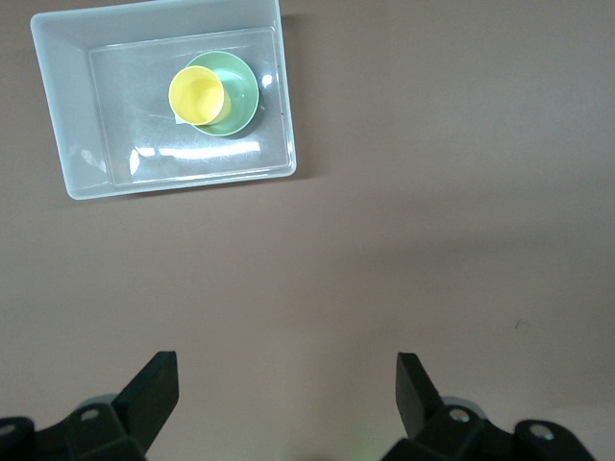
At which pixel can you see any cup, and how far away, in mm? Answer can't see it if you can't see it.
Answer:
(x=197, y=96), 539 mm
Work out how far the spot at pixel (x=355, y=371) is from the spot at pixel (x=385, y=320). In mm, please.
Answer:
Best guess: 110 mm.
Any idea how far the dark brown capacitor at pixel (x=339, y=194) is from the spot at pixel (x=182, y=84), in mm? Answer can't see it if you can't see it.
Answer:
can't see it
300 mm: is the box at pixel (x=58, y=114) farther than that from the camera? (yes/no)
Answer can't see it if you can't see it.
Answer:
Yes
